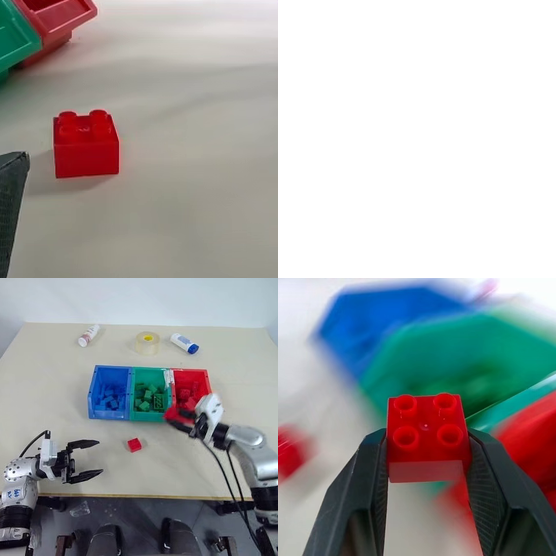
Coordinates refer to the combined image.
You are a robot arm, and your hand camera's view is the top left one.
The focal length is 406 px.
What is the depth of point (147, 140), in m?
0.238
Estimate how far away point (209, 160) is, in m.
0.221
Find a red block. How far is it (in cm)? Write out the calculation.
Position in the image: (85, 142)
Opposite edges: (54, 145), (119, 141)
Apparent size = sqrt((119 - 54)^2 + (145 - 141)^2) = 65 px
True size: about 3.2 cm
Depth = focal length * true size / apparent size = 406 * 3.2 / 65 = 20.0 cm
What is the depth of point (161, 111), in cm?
27.3
